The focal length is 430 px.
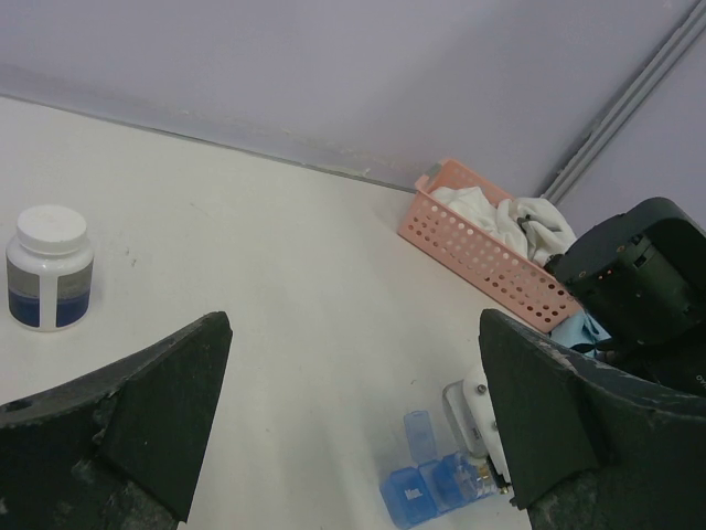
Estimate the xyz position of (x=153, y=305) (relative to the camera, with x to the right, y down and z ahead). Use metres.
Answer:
(-0.181, 0.036, 0.375)

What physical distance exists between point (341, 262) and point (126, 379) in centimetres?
45.4

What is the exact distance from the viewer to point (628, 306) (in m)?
0.219

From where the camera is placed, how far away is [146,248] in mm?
418

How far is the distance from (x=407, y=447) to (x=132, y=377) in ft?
1.100

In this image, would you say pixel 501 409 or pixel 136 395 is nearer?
pixel 136 395

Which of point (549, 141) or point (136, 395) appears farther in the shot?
point (549, 141)

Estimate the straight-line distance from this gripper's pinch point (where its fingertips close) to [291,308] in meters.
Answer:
0.304

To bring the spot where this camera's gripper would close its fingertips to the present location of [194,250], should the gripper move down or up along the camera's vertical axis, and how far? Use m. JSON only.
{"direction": "up", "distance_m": 0.034}

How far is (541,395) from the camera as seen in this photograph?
0.325 feet

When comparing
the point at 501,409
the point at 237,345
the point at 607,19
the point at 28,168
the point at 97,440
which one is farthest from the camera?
the point at 607,19

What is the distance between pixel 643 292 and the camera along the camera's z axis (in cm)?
21.3

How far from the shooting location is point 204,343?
0.124m

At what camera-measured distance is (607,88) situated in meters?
0.823

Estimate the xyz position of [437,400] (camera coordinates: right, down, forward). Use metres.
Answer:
(0.079, 0.139, 0.438)

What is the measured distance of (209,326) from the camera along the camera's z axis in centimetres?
12.8

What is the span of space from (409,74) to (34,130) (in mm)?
508

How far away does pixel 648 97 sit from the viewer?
809 millimetres

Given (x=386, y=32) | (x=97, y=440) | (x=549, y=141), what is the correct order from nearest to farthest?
(x=97, y=440), (x=386, y=32), (x=549, y=141)

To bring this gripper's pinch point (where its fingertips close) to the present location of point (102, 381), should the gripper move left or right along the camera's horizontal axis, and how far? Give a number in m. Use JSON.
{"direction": "left", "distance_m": 0.050}

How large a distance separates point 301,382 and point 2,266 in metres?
0.258

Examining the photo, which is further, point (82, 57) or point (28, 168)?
point (82, 57)

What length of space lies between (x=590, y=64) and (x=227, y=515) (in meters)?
0.878

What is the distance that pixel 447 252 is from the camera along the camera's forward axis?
2.067 feet

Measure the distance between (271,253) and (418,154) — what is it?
1.352ft

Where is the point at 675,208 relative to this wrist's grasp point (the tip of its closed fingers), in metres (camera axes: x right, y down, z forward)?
(0.162, -0.048, 0.066)

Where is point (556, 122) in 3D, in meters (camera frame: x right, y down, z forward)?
(0.388, -0.281, 0.844)
